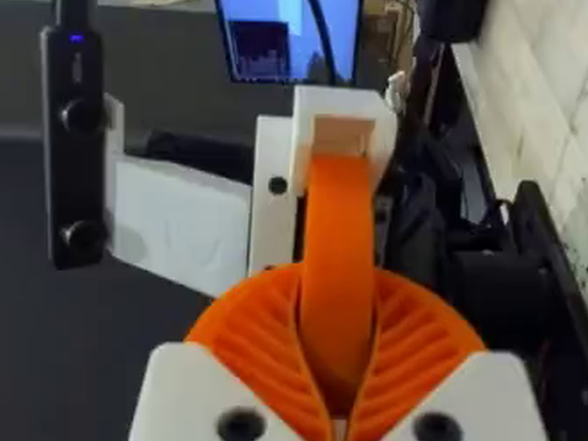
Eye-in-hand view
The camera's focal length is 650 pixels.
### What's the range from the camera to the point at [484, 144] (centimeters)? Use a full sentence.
The point at [484, 144] is at a depth of 64 cm.

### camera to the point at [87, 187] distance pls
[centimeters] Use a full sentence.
From the viewpoint of this photo, the point at [87, 187] is 34 cm away.

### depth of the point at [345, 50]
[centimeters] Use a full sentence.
The point at [345, 50] has a depth from the camera of 173 cm.

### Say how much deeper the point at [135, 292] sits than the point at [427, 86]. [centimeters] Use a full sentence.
The range offset of the point at [135, 292] beyond the point at [427, 86] is 105 cm.

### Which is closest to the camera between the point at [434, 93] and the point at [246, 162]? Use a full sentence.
Checking the point at [434, 93] against the point at [246, 162], the one with less depth is the point at [246, 162].

